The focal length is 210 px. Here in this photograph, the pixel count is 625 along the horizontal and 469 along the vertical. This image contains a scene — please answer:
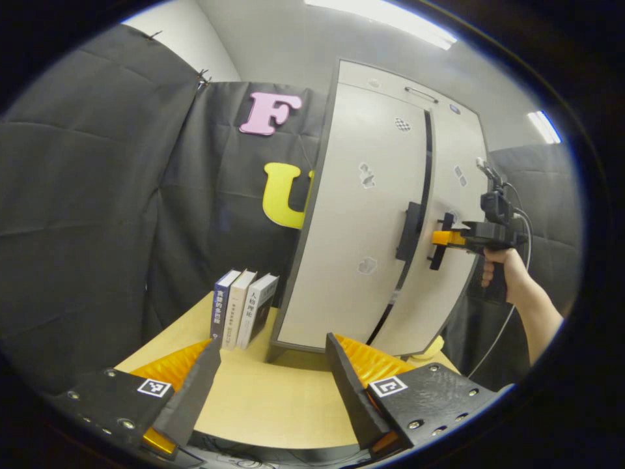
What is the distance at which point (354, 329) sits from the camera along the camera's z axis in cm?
50.8

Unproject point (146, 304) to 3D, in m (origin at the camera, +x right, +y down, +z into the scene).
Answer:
(-0.838, 0.423, 0.764)

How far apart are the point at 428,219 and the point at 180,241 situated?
1.008 m

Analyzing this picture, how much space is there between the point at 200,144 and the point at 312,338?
1051 mm

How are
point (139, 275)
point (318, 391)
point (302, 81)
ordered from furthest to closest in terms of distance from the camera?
point (302, 81)
point (139, 275)
point (318, 391)

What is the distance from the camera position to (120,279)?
56.5cm

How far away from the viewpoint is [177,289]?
34.41 inches

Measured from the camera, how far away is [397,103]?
16.87 inches

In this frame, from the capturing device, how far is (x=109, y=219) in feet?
1.630

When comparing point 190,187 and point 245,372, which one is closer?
point 245,372

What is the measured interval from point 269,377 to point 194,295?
697mm

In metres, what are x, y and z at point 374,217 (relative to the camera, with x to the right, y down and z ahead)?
(0.146, -0.045, 0.468)

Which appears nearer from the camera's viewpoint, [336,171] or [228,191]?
[336,171]

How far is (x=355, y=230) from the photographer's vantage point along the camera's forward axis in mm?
470

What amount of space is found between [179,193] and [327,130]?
0.770 m

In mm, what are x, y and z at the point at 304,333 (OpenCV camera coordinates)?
(-11, 299, 501)

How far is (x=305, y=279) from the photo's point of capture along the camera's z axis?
18.88 inches

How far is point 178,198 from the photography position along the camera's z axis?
0.823m

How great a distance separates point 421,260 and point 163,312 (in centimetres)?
123.6

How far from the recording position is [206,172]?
2.838 feet

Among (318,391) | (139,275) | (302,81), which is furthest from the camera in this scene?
(302,81)

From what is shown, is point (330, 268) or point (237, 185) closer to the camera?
point (330, 268)

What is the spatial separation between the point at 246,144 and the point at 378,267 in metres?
0.895
